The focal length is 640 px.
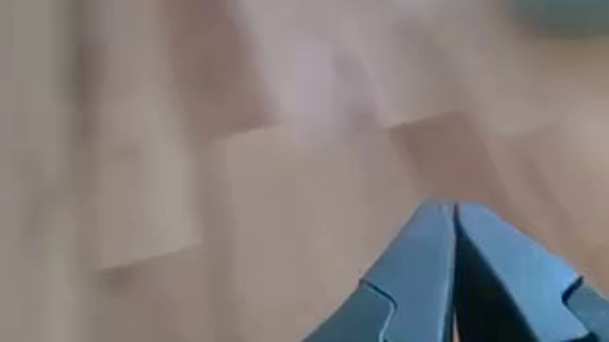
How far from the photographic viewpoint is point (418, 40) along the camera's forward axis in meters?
0.316

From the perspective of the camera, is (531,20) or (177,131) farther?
(531,20)

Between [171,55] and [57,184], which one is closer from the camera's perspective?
[57,184]

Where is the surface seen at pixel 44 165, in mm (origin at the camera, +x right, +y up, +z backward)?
(-106, 3, -283)

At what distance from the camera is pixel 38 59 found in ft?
1.063

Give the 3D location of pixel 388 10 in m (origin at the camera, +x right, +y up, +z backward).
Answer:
(0.045, 0.085, -0.331)

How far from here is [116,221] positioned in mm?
262

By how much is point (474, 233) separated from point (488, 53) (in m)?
0.237

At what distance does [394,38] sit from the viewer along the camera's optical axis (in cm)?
31.8

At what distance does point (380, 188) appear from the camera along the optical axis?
26.2 centimetres

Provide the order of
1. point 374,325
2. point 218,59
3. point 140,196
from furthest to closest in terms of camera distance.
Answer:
1. point 218,59
2. point 140,196
3. point 374,325

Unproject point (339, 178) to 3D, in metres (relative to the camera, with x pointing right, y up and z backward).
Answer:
(0.016, -0.003, -0.266)

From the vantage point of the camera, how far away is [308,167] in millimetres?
271

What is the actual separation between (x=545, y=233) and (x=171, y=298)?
0.141 m

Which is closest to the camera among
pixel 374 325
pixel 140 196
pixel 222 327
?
pixel 374 325

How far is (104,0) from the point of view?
1.150 feet

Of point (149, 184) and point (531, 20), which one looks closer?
point (149, 184)

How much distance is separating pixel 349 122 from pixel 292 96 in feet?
0.101

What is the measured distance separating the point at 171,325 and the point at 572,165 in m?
0.170

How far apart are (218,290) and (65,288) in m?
0.054

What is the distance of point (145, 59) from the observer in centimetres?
31.9

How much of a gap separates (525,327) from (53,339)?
204 millimetres

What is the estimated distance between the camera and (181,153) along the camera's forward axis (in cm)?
28.1
